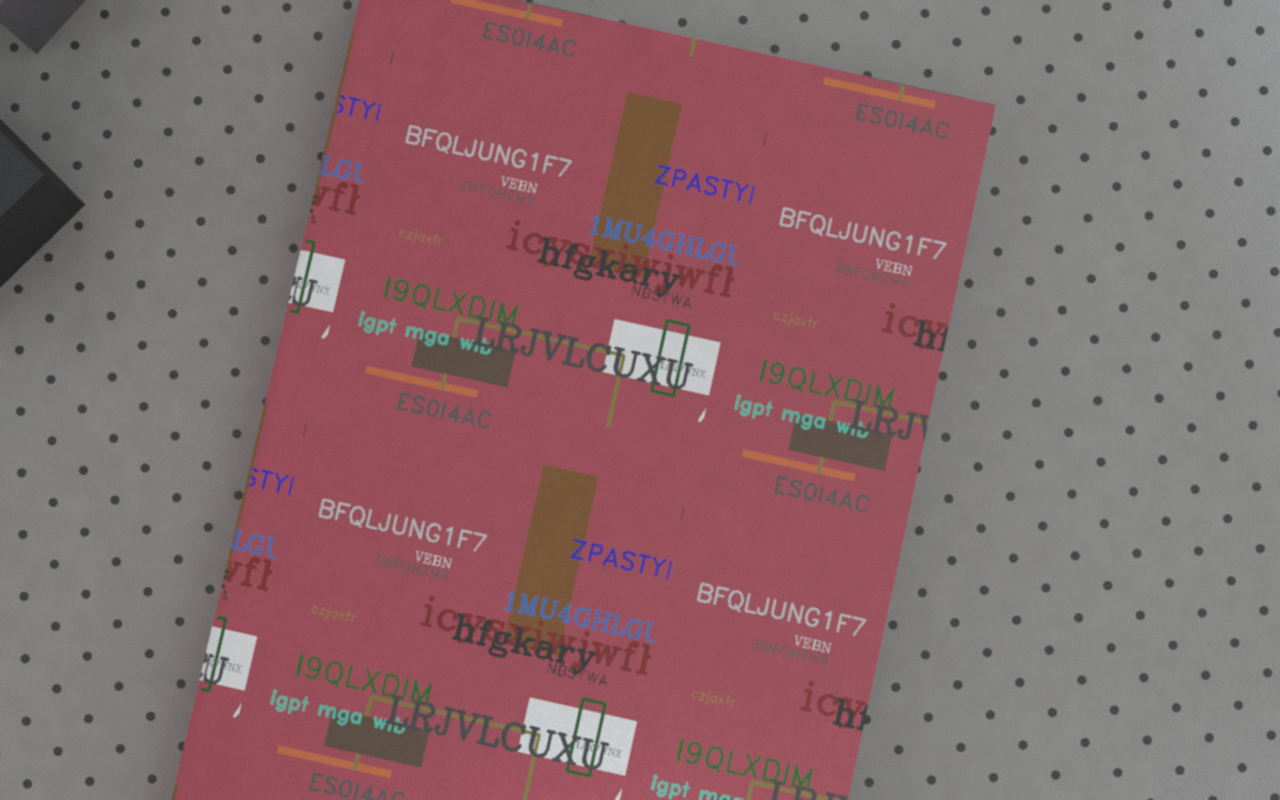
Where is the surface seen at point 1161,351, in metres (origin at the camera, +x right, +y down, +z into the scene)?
(0.136, -0.013, 0.623)

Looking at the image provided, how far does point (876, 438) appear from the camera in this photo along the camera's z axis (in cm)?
59.9

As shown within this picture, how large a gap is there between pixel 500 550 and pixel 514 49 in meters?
0.127

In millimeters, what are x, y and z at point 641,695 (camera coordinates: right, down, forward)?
(0, 74, 594)

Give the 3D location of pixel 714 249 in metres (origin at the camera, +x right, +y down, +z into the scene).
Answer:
(0.019, -0.038, 0.603)

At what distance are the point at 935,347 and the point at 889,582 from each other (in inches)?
2.38

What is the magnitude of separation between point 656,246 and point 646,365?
30mm

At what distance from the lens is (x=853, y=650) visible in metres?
0.595

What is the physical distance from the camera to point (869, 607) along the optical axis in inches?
23.47

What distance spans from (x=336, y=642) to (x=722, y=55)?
0.583 feet

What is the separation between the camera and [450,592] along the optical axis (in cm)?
59.6

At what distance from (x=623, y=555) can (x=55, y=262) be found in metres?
0.169

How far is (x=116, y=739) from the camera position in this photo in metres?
0.615

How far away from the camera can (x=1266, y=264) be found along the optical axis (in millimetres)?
625

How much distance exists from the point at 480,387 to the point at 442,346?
14 millimetres

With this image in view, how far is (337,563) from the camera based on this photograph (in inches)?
23.49

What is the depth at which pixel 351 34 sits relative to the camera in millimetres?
608

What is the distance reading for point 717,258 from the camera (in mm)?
603
